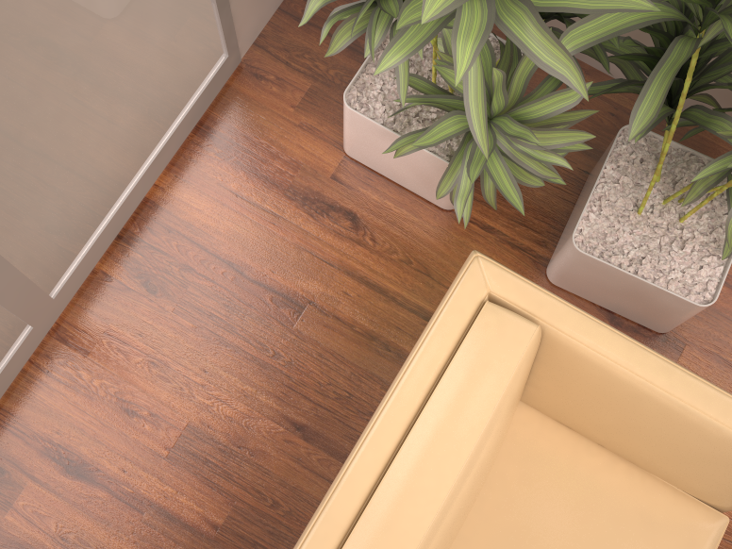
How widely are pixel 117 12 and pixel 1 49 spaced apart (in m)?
0.37

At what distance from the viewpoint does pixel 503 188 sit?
2.13 meters

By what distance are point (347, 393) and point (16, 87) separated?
121 centimetres

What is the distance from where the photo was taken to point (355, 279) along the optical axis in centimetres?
257

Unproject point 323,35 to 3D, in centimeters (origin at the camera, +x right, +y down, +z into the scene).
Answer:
(-9, -51, 184)

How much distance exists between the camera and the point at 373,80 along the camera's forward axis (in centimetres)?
245

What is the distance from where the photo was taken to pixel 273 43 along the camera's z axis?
2810 mm

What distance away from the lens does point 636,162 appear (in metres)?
2.39

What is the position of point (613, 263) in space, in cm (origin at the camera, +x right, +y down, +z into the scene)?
(68, -3, 231)

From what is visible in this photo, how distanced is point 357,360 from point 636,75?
1102mm

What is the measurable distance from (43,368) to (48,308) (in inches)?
7.6

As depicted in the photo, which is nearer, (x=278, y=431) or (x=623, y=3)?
(x=623, y=3)

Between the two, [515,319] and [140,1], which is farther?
[140,1]

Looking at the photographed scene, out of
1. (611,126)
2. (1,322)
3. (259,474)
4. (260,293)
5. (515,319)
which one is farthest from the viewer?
(611,126)

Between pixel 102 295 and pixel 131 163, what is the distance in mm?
414

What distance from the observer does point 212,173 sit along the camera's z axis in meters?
2.66

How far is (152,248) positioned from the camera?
2580 millimetres

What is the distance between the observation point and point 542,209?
8.72ft

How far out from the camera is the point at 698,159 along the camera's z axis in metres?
2.40

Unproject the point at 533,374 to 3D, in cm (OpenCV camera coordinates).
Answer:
(39, 23, 191)

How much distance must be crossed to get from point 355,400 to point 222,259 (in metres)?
0.60

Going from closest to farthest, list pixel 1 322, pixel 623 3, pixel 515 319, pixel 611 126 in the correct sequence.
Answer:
pixel 623 3 < pixel 515 319 < pixel 1 322 < pixel 611 126

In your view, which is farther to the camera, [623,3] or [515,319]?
[515,319]
